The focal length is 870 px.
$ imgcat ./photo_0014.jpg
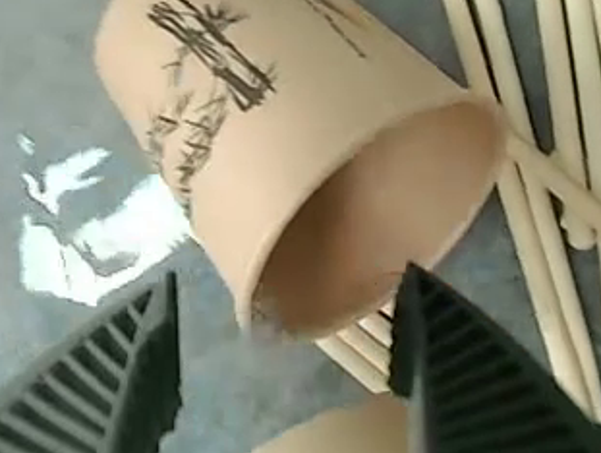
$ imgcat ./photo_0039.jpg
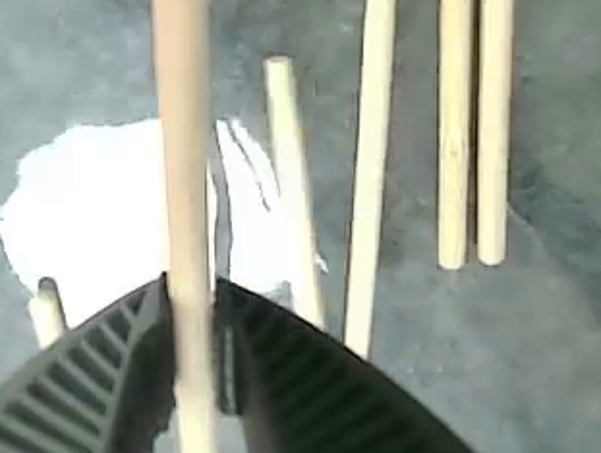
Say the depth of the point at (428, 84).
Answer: It's 0.176 metres away.
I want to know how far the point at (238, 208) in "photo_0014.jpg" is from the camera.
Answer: Depth: 0.174 metres.
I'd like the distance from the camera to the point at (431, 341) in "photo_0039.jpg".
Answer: The depth is 0.207 metres.
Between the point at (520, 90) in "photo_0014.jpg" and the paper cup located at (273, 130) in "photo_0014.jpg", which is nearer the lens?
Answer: Pretty sure it's the paper cup located at (273, 130) in "photo_0014.jpg".
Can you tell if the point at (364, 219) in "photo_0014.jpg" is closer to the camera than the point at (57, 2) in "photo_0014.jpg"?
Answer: yes
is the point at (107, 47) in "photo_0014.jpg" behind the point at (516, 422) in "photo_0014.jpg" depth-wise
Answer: yes
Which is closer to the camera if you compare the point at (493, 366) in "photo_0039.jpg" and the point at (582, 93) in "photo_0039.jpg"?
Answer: It looks like the point at (582, 93) in "photo_0039.jpg" is nearer.
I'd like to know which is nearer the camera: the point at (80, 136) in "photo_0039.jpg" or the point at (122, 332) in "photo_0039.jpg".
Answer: That's the point at (122, 332) in "photo_0039.jpg".
